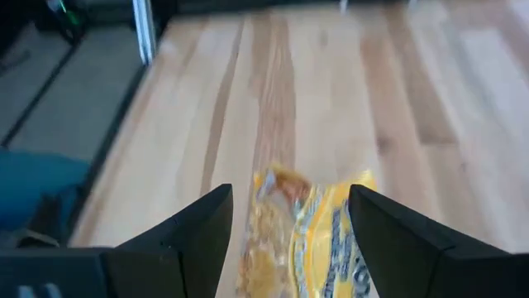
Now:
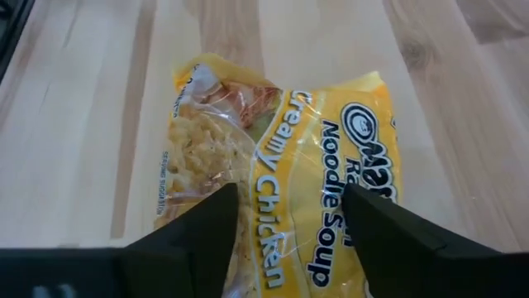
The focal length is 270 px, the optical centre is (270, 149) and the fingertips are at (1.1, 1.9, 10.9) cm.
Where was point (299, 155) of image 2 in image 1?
[316, 240]
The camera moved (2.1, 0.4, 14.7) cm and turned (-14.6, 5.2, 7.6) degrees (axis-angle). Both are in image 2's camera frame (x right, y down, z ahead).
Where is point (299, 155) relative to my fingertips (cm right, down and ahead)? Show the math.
Match in image 1: (316, 240)
Lens distortion: small
With the camera's turn undone = (316, 240) rotated by (14.6, -5.2, -7.6) degrees = (296, 163)
Parallax in y = 163 - 155 = 8 px, too small to triangulate
Depth ≈ 9.2 cm
Right of the camera = (x - centre x) · depth / focal length = (299 - 270) · 9.2 / 270 = 1.0 cm
Down from the camera = (y - centre y) · depth / focal length = (155 - 149) · 9.2 / 270 = 0.2 cm
From the fingertips = (right, down, depth) - fingertips = (1.0, 0.2, 9.2) - (1.1, 1.9, 10.9) = (-0.1, -1.7, -1.7) cm
Would closing now pinch that exact spot? no
